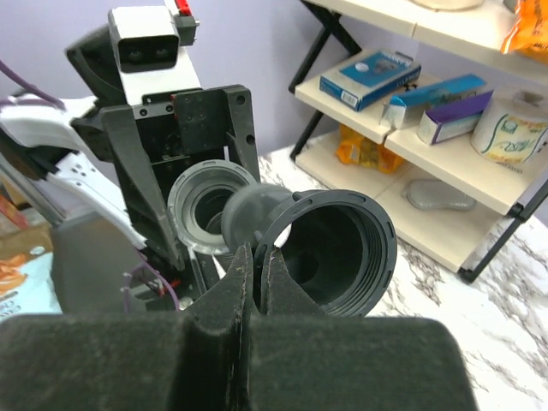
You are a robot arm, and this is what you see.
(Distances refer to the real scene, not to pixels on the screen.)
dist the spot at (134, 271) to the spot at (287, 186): 414 mm.
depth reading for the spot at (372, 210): 140 mm.
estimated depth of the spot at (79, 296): 708 mm.
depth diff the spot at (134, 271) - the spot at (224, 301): 652 mm.
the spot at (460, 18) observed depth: 458 mm.
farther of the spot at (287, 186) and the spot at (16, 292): The spot at (287, 186).
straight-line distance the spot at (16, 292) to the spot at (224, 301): 792 mm.
